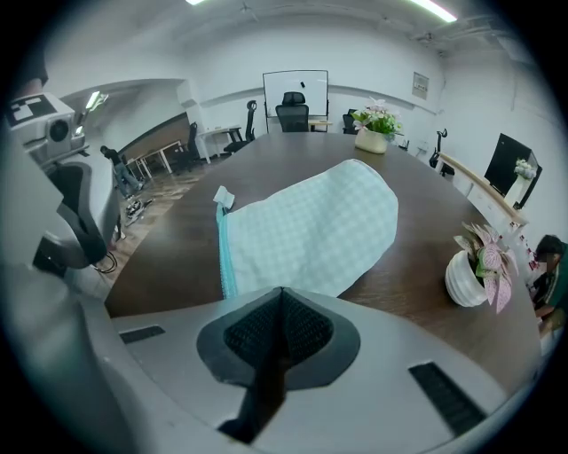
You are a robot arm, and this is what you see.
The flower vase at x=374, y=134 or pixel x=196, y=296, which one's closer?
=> Comparing pixel x=196, y=296 with the flower vase at x=374, y=134, the nearer to the camera is pixel x=196, y=296.
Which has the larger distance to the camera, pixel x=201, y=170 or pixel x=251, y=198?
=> Comparing pixel x=201, y=170 with pixel x=251, y=198, the object at greater depth is pixel x=201, y=170.
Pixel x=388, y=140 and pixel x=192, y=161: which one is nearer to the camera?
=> Depth-wise, of pixel x=388, y=140 and pixel x=192, y=161, the nearer is pixel x=388, y=140.
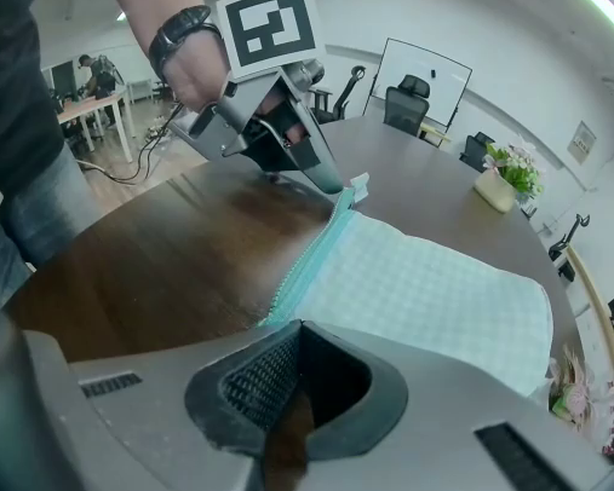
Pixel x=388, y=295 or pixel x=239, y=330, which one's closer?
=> Comparing pixel x=239, y=330 with pixel x=388, y=295, the nearer to the camera is pixel x=239, y=330.
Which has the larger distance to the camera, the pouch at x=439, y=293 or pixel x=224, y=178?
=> Comparing the pouch at x=439, y=293 with pixel x=224, y=178, the object at greater depth is pixel x=224, y=178.
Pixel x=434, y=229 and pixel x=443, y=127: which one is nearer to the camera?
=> Depth-wise, of pixel x=434, y=229 and pixel x=443, y=127, the nearer is pixel x=434, y=229.
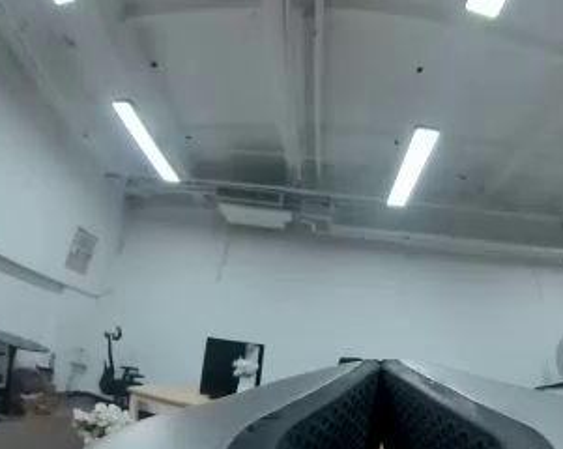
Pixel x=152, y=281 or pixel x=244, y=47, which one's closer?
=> Comparing pixel x=244, y=47 with pixel x=152, y=281, the nearer to the camera is pixel x=244, y=47.
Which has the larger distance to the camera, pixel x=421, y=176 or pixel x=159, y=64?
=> Comparing pixel x=421, y=176 with pixel x=159, y=64, the object at greater depth is pixel x=421, y=176.
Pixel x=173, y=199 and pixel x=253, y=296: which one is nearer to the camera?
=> Depth-wise, of pixel x=173, y=199 and pixel x=253, y=296, the nearer is pixel x=253, y=296.
